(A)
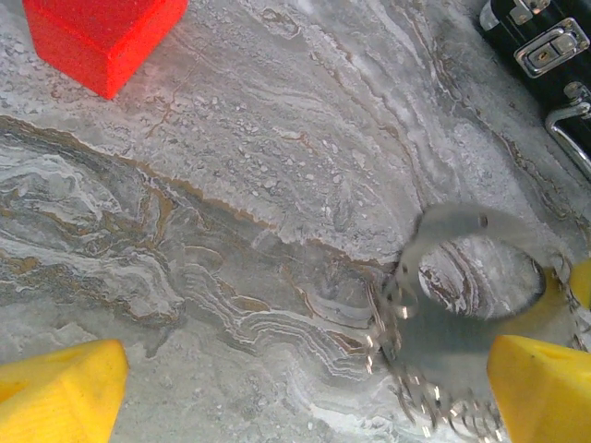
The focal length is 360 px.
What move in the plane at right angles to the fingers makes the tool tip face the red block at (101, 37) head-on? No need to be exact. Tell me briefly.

Translate 7 centimetres to the left and 8 centimetres up.

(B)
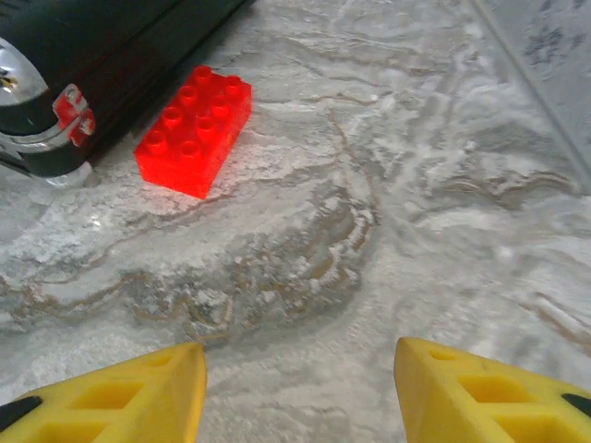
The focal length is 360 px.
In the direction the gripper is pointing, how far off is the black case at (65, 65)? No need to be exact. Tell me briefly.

6 centimetres.

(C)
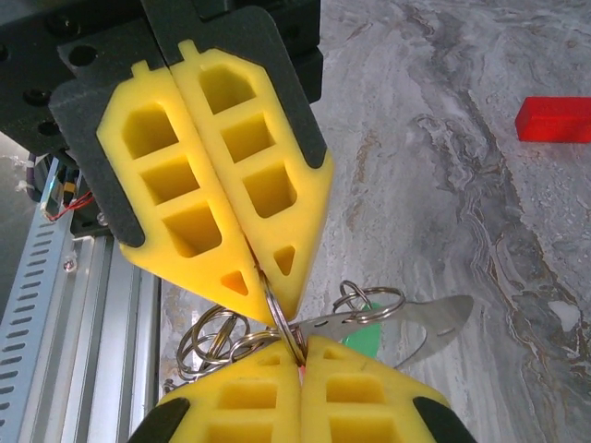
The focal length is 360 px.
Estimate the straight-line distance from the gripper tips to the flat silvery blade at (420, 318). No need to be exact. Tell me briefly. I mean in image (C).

Something like 19 centimetres.

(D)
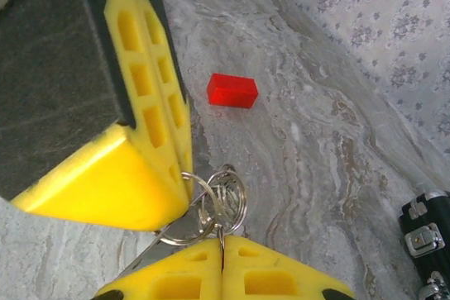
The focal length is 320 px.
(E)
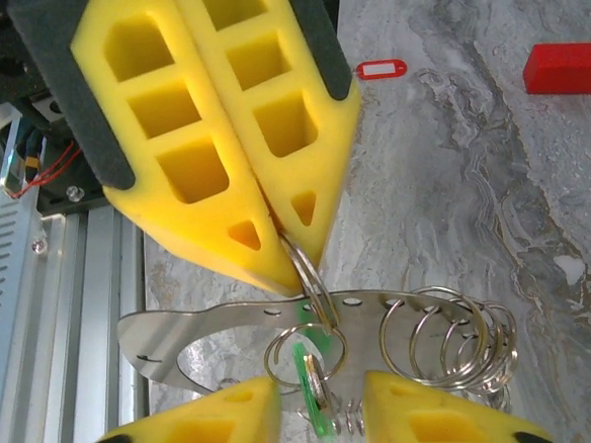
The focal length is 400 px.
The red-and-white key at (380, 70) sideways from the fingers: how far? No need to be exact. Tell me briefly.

About 6 centimetres to the right.

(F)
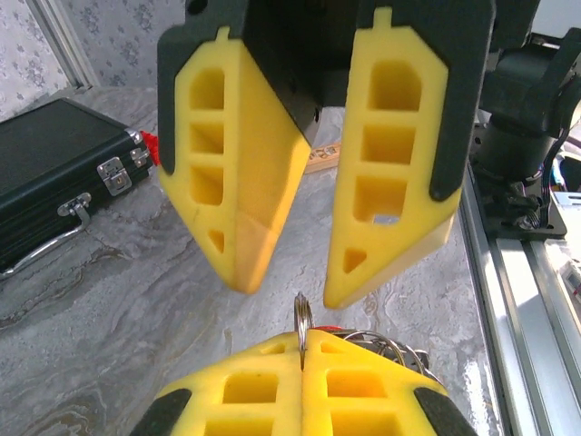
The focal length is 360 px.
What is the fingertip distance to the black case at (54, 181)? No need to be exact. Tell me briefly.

Around 36 centimetres to the black case at (54, 181).

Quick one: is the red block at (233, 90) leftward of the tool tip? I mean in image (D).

No

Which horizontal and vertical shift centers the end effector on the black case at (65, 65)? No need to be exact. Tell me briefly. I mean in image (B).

You'd go 8 centimetres to the left and 7 centimetres up.

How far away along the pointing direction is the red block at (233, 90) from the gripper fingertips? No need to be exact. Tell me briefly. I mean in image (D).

Approx. 32 centimetres.

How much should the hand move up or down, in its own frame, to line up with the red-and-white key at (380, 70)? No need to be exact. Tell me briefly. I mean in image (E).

6 centimetres up in the wrist view.

